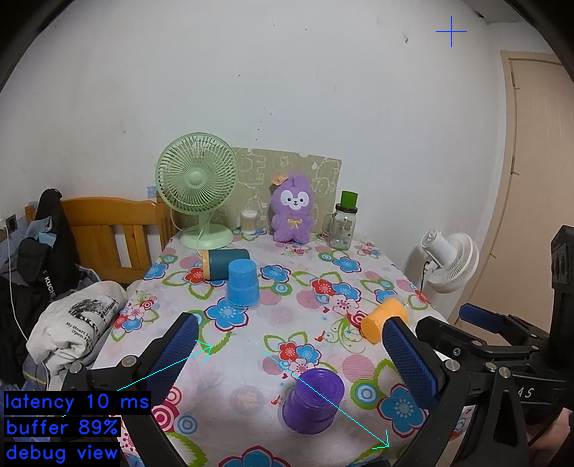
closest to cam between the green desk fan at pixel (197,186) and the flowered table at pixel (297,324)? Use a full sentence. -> Measured from the camera, the closer of the green desk fan at pixel (197,186) and the flowered table at pixel (297,324) is the flowered table.
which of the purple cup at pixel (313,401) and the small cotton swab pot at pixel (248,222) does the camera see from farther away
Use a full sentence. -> Looking at the purple cup at pixel (313,401) and the small cotton swab pot at pixel (248,222), the one further back is the small cotton swab pot.
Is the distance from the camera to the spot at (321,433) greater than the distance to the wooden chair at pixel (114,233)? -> No
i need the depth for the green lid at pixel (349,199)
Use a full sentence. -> From where the picture was taken, the green lid at pixel (349,199) is about 26.2 inches away.
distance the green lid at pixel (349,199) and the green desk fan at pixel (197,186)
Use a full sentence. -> The distance of the green lid at pixel (349,199) from the green desk fan at pixel (197,186) is about 17.4 inches.
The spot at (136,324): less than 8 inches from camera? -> No
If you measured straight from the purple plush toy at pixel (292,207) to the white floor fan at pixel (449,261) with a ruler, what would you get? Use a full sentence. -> A straight line from the purple plush toy at pixel (292,207) to the white floor fan at pixel (449,261) would be 27.5 inches long.
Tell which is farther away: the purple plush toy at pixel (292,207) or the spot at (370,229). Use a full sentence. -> Of the pair the purple plush toy at pixel (292,207) and the spot at (370,229), the one farther out is the spot at (370,229).
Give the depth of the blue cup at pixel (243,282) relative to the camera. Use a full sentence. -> From the lens, the blue cup at pixel (243,282) is about 15.4 inches away.
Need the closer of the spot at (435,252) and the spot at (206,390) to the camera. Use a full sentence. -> Of the spot at (206,390) and the spot at (435,252), the one nearer the lens is the spot at (206,390).
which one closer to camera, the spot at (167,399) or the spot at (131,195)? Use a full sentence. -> Of the spot at (167,399) and the spot at (131,195), nearest the camera position is the spot at (167,399).
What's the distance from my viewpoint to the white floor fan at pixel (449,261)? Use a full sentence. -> The white floor fan at pixel (449,261) has a depth from the camera of 29.5 inches.
